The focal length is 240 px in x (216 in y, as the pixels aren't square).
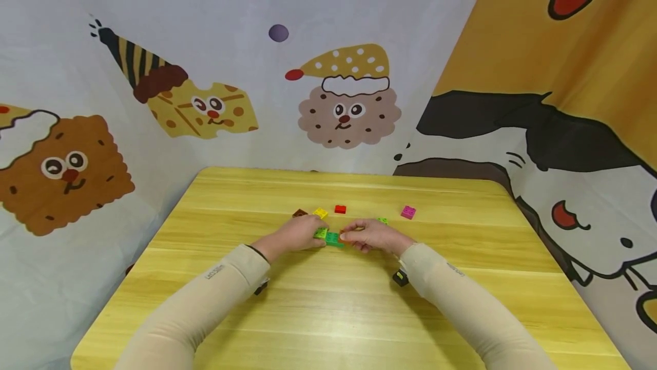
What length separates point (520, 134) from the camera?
0.715 metres

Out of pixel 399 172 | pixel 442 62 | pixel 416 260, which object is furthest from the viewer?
pixel 399 172

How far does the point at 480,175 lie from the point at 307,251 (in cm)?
64.9

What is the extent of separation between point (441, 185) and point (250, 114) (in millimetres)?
644

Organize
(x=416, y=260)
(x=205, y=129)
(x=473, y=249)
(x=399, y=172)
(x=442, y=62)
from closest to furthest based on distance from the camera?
(x=416, y=260) → (x=442, y=62) → (x=473, y=249) → (x=205, y=129) → (x=399, y=172)

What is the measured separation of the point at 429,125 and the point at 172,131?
701 millimetres

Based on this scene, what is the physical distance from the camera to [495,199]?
0.770m

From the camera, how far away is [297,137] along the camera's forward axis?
0.683 meters

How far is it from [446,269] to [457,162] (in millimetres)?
483

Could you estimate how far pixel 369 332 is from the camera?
0.471 metres

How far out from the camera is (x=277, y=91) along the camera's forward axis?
56.7 cm

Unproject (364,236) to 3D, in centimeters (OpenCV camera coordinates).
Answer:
(8.3, 12.3, 52.9)

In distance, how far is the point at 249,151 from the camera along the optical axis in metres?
0.745

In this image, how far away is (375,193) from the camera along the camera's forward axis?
2.488 feet

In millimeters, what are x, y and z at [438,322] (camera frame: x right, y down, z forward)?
(226, 306, 485)

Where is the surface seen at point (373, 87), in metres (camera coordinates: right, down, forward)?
(0.110, -0.253, 0.564)

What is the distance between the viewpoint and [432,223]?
0.684 metres

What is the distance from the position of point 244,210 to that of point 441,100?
2.029 feet

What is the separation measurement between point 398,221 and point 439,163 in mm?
285

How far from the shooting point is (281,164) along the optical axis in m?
0.795

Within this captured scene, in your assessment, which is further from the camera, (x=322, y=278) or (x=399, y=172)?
(x=399, y=172)

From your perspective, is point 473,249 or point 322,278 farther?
point 473,249

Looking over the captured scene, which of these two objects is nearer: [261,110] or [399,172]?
[261,110]
